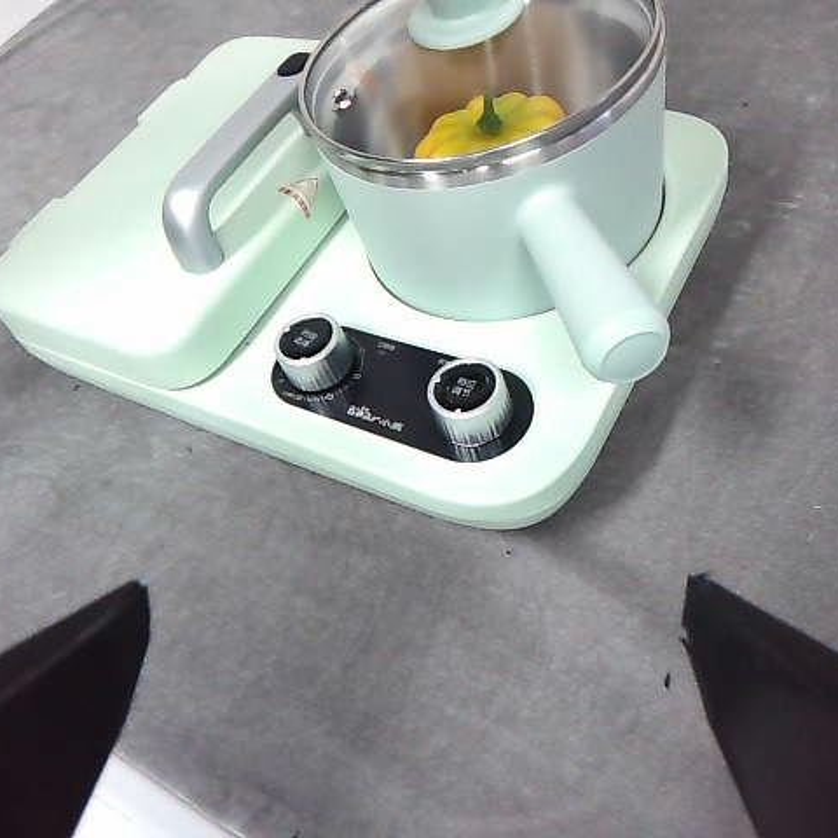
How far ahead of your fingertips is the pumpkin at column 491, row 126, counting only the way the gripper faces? around 0.285 m
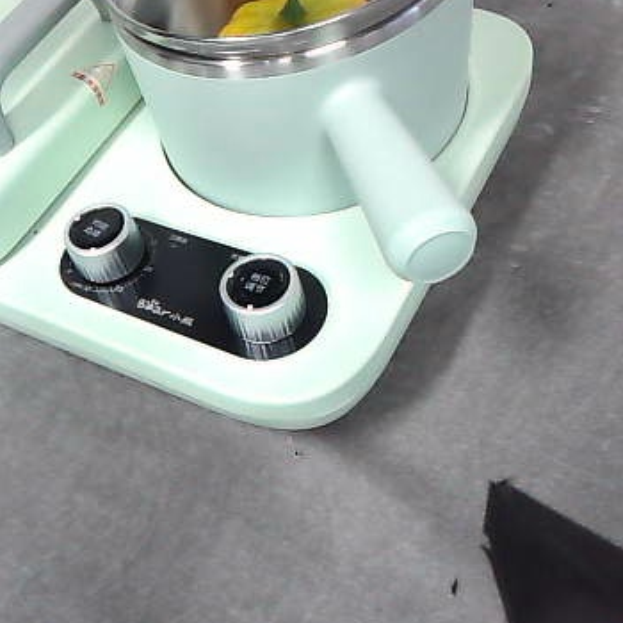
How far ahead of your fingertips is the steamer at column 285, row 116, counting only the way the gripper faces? around 0.223 m
